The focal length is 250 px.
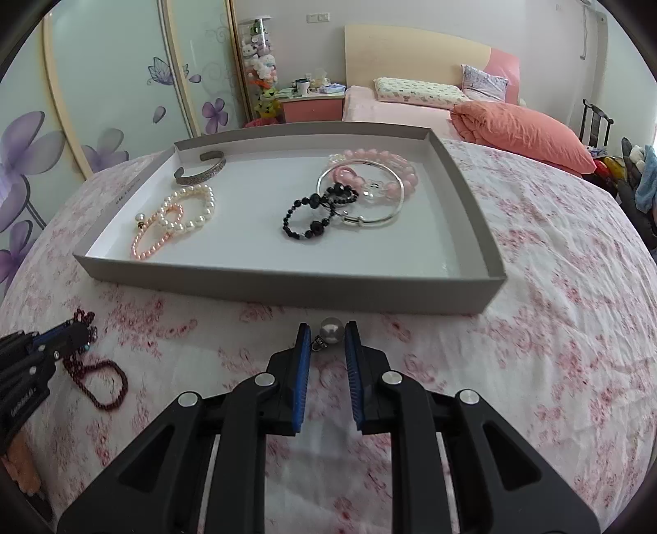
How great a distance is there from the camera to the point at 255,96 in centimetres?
167.8

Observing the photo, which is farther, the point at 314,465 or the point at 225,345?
the point at 225,345

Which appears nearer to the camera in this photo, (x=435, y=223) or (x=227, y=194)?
(x=435, y=223)

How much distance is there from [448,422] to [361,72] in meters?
2.139

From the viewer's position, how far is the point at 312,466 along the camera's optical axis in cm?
8.7

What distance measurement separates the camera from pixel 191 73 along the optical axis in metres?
1.039

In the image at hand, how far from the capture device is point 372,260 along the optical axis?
160 mm

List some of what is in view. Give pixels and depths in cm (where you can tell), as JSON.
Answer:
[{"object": "silver bangle", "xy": [364, 221]}, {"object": "black bead bracelet", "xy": [306, 220]}, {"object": "red bracelet", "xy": [103, 405]}, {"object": "grey tray", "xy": [288, 288], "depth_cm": 12.4}, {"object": "pearl earring", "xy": [333, 330], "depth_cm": 12.3}, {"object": "orange pillow", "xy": [522, 132], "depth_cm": 69.7}]

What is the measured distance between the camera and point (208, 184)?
0.238m

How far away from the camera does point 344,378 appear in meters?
0.116

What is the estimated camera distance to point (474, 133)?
91.5 centimetres

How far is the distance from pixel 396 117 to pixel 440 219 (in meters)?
1.263

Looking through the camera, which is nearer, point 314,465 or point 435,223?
point 314,465

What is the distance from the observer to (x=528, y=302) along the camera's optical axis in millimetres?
130

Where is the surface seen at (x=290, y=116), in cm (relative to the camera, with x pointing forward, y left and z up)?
(164.1, 28.3, 112.4)

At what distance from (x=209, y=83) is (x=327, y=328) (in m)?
1.887

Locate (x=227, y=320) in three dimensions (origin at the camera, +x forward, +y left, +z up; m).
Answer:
(0.139, 0.059, -0.031)

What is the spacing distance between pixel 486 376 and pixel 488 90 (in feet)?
7.175
